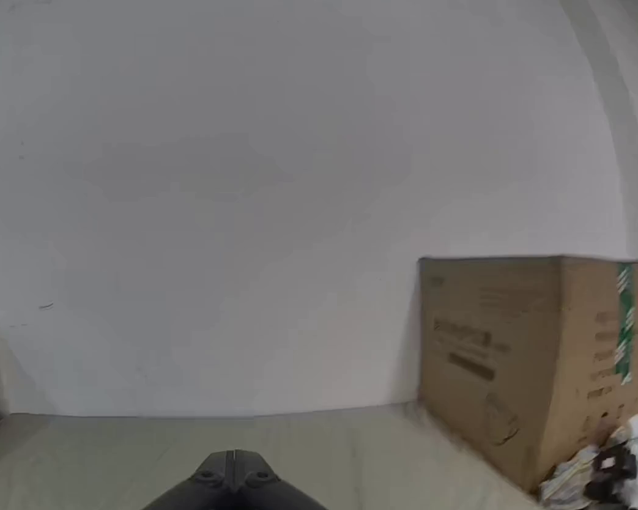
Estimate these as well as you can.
Input: What depth would a depth sensor at the camera report for the point at 331,14 in m? Reply in plain English.
Output: The point at 331,14 is at a depth of 1.146 m.
Input: please estimate depth for the point at 260,321
Answer in m. Reply in plain English.
Output: The point at 260,321 has a depth from the camera of 1.039 m.
Input: If you stretched a string from the point at 402,357 straight to the point at 389,381, how long would it be in m? Reply in plain English.
Output: The real-world distance between the point at 402,357 and the point at 389,381 is approximately 0.093 m.
Input: Estimate the true distance between the point at 331,14 and the point at 260,321. Answer in m. Reply in plain English.
Output: The straight-line distance between the point at 331,14 and the point at 260,321 is 1.153 m.
Input: Estimate the distance between the camera and the point at 235,76. Answer in m. Reply in plain English.
Output: Relative to the camera, the point at 235,76 sits at a depth of 1.056 m.
